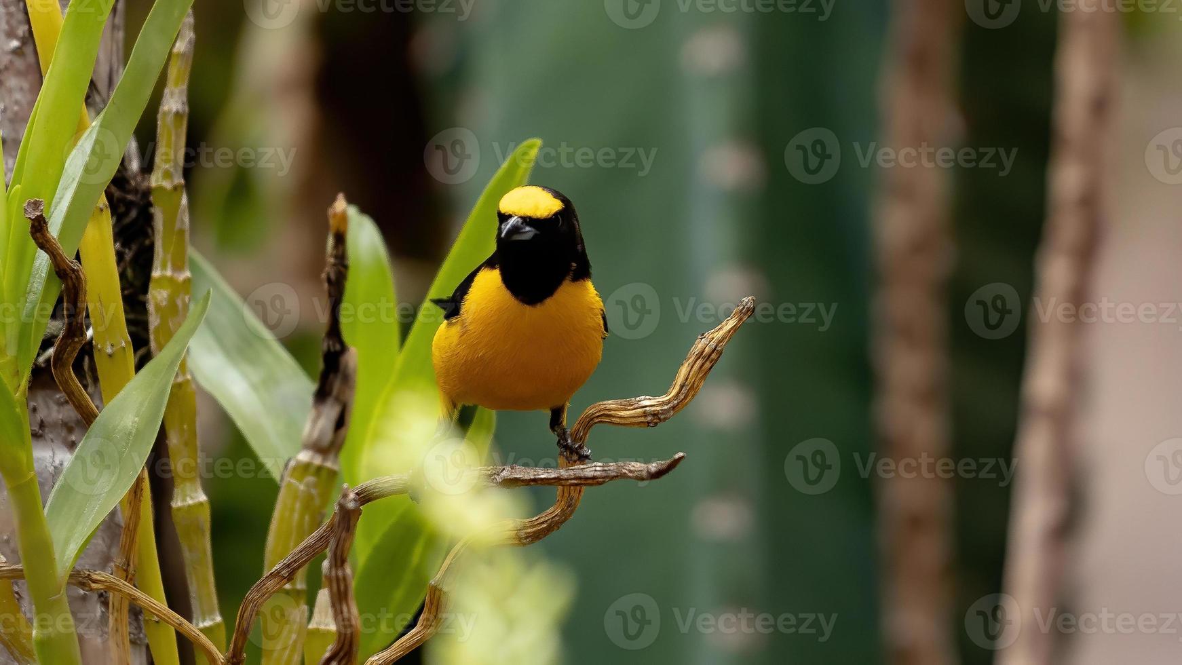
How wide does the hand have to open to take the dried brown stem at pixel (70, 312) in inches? roughly 0.2 inches
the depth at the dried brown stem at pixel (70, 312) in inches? roughly 13.0 inches
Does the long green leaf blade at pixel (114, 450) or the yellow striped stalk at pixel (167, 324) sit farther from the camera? the yellow striped stalk
